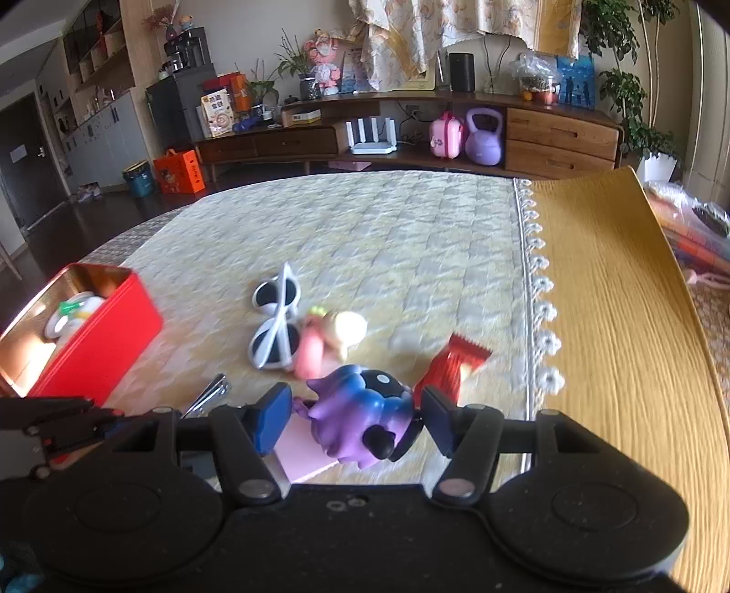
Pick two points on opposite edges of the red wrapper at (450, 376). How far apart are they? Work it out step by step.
Physical size ~ 2.3 cm
Edges: (430, 363), (461, 384)
Size in pixels = sqrt((461 - 430)**2 + (384 - 363)**2) = 37 px
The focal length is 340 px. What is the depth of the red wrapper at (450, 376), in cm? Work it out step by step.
Distance = focal length * physical size / size in pixels = 340 * 2.3 / 37 = 21.1 cm
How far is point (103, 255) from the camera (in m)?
0.467
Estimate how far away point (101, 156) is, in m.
2.619
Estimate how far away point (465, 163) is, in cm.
139.2
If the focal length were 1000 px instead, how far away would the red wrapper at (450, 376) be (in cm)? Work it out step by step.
Distance = focal length * physical size / size in pixels = 1000 * 2.3 / 37 = 62.2 cm
